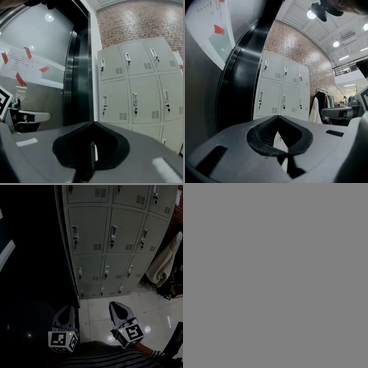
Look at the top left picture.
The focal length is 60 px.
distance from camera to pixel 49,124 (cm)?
Close to 42 centimetres.
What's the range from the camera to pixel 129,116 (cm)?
The depth is 48 centimetres.
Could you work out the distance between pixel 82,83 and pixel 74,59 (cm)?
~34 centimetres
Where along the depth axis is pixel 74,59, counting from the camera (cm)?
69 centimetres from the camera.
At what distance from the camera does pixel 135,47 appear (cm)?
That's 51 centimetres.
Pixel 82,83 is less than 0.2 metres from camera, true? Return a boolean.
false
